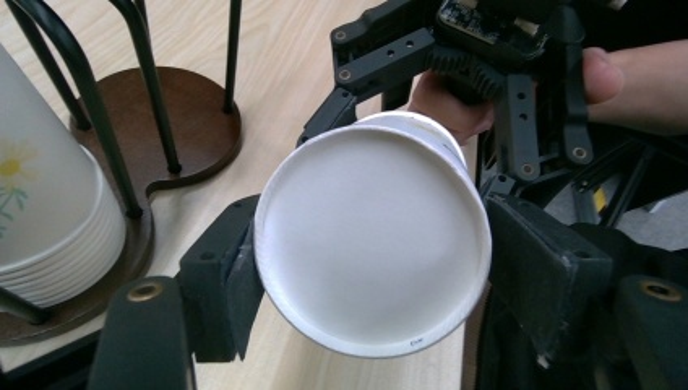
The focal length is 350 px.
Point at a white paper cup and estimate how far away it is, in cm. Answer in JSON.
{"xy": [374, 241], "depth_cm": 8.1}
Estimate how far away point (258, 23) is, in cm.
35.0
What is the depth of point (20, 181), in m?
0.117
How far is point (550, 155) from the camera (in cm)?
14.3
